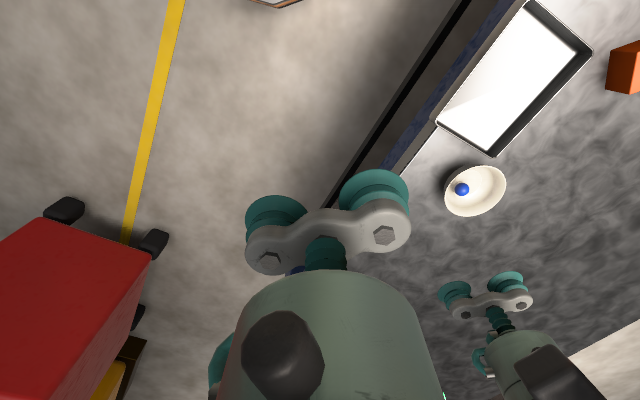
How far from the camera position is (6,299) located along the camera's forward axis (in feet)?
3.707

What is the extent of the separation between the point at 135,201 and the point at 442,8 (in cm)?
188.5

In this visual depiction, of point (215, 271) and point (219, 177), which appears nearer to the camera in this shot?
point (219, 177)

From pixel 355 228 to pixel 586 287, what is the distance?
1064 millimetres

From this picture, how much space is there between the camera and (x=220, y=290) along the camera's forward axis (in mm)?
2086

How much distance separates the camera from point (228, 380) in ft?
0.183

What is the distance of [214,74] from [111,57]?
1.508 feet

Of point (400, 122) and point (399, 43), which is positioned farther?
point (400, 122)

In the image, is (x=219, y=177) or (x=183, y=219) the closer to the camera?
(x=219, y=177)

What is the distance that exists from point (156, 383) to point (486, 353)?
365.1cm

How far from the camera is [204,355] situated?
2.561 m

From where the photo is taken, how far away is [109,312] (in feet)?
4.208

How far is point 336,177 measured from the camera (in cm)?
157.7

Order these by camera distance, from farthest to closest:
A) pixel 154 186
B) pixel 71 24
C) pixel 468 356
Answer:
pixel 154 186 → pixel 71 24 → pixel 468 356

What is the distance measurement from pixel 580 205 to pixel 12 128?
2.373 metres

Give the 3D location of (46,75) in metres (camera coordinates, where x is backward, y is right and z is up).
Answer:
(-1.291, -1.284, 0.584)

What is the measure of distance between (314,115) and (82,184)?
4.627 feet

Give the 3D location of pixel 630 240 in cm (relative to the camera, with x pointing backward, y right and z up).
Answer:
(-71.0, 80.1, -10.5)

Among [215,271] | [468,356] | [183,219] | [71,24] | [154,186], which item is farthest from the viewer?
[215,271]

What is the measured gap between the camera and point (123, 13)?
116.4 cm

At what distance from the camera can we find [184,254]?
6.204ft

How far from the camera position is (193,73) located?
1.287m

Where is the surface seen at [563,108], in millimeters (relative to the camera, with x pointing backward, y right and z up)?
(-533, 472, 177)
